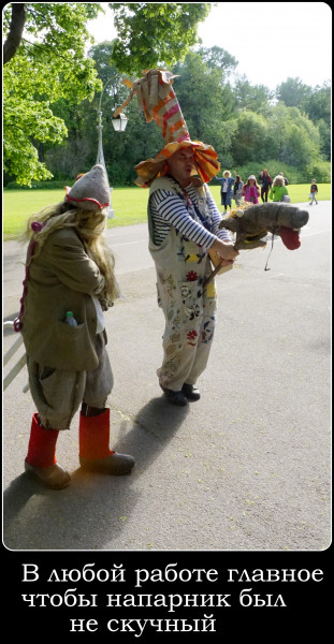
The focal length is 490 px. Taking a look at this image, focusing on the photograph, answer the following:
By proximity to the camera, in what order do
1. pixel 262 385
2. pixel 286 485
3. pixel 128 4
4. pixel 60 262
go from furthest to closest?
pixel 128 4 > pixel 262 385 > pixel 286 485 > pixel 60 262

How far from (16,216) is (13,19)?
11.2 meters

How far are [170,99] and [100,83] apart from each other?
11723 millimetres

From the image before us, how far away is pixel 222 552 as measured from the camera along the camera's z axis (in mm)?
2422

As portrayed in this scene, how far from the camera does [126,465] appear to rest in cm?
300

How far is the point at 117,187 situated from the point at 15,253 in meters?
42.0

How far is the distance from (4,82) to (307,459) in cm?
1282

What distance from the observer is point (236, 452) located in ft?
10.8

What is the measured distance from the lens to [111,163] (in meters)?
56.1

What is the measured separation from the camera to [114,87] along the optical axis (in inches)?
2018

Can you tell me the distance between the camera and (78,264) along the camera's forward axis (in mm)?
2459

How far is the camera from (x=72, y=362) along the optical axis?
8.45 ft

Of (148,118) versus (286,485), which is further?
(148,118)

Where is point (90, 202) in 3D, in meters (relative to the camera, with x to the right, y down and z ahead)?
(-0.39, -0.62, 2.52)

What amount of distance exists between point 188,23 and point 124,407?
12.2 meters

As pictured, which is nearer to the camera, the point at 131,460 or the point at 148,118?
the point at 131,460

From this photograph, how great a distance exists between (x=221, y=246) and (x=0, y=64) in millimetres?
2171

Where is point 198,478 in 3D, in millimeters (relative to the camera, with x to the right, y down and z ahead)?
(192, 963, 3004)

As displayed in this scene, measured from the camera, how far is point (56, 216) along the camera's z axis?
2547mm

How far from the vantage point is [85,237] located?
104 inches

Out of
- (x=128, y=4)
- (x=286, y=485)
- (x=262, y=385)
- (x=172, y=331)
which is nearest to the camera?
(x=286, y=485)

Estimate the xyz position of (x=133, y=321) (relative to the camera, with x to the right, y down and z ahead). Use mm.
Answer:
(-414, -7, 6066)

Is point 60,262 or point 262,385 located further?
point 262,385
